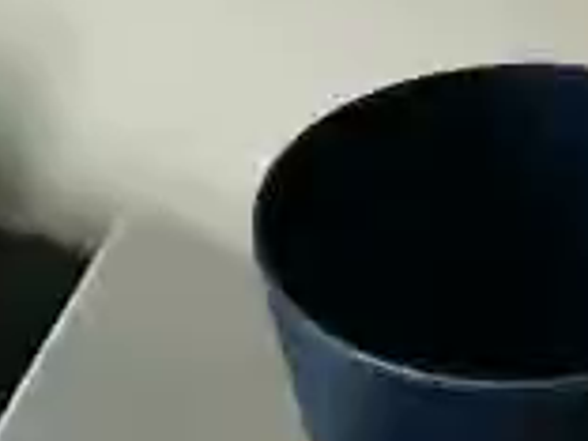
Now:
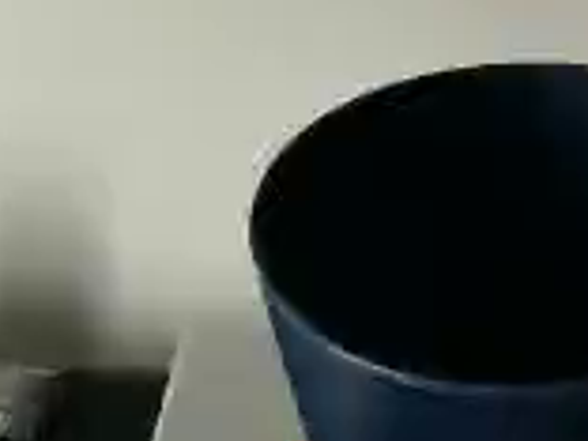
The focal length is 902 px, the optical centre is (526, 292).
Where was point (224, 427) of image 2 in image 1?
[137, 325]
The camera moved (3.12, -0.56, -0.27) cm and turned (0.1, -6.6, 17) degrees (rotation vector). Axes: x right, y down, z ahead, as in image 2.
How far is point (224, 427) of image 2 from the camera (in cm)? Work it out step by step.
Same point in image 1: (137, 325)
Lens distortion: small
Without the rotation = (137, 325) rotated by (-0.1, 6.6, -17) degrees = (279, 418)
Parallax in x = 279 − 224 = 55 px
Pixels from centre = 279 − 526 = -247 px
Depth = (focal length × move right − pixels from centre × move ahead) ÷ parallax = (902 × 3.12 − (-247) × (-0.27)) ÷ 55 = (2814.24 − 66.69) ÷ 55 = 2747.55 ÷ 55 = 50.0 cm
